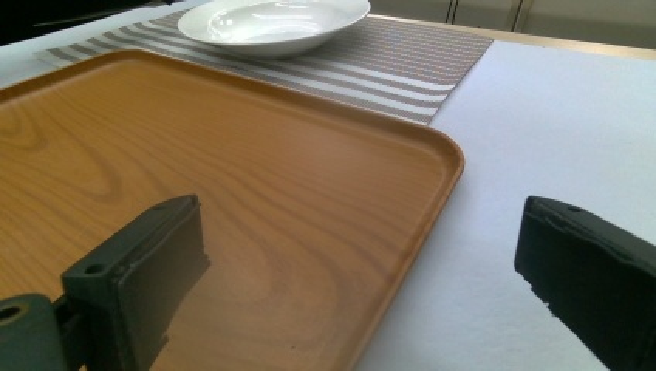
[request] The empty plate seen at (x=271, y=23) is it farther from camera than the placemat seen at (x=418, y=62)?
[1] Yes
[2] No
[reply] [1]
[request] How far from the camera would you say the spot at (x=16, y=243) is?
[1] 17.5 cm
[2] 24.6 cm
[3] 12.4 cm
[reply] [1]
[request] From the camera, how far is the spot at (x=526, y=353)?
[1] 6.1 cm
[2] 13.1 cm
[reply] [2]
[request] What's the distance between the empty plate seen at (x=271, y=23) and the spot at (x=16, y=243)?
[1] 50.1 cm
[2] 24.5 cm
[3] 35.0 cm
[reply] [3]
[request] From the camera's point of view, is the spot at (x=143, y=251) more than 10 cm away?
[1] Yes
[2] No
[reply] [2]
